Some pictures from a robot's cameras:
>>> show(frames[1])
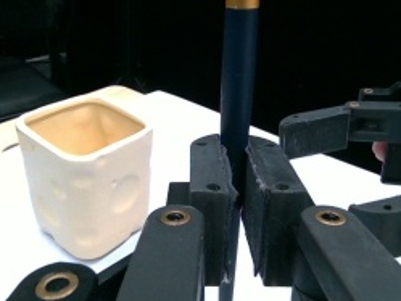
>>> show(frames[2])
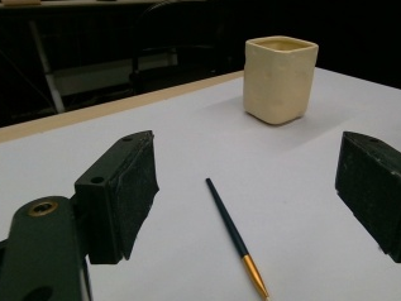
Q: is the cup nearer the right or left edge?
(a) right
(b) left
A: a
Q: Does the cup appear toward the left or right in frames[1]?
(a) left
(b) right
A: a
